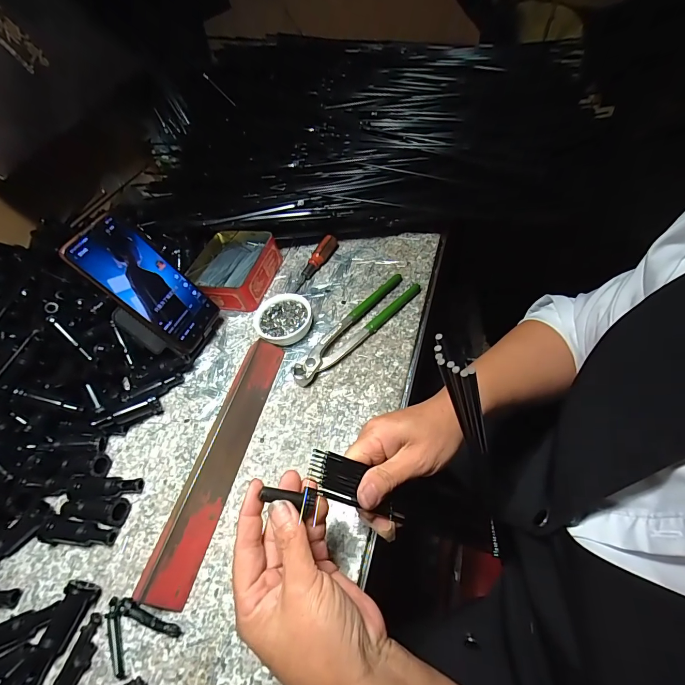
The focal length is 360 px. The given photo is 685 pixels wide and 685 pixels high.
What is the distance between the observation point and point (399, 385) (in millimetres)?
400

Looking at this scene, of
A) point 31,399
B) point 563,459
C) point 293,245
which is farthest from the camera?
point 293,245

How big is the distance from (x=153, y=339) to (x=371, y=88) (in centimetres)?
46.2

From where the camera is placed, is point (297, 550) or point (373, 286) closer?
point (297, 550)

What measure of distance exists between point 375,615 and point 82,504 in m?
0.31

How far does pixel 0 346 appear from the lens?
1.416 feet

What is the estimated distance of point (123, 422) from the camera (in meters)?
0.42

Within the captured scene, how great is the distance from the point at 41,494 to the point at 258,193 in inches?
17.58

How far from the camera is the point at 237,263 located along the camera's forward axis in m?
0.55

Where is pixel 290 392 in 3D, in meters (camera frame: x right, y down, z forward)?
(-0.059, 0.056, 0.420)

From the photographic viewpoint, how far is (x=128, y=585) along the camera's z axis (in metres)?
0.33

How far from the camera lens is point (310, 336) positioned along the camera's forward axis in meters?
0.47

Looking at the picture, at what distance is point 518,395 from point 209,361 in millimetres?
362

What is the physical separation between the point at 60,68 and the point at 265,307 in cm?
50.0

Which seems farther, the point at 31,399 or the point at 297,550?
the point at 31,399

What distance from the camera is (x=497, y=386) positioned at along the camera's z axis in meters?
0.33

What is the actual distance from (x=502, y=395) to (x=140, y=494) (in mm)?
370

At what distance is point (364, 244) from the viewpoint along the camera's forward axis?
56.1cm

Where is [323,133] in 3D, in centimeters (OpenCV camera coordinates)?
(-2.7, -30.2, 50.9)

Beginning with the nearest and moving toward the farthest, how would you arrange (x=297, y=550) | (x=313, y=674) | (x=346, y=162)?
1. (x=313, y=674)
2. (x=297, y=550)
3. (x=346, y=162)

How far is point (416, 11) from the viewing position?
57.6cm

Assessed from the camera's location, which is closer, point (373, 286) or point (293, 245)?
point (373, 286)

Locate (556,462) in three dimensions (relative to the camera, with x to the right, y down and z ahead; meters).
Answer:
(0.168, 0.094, 0.282)
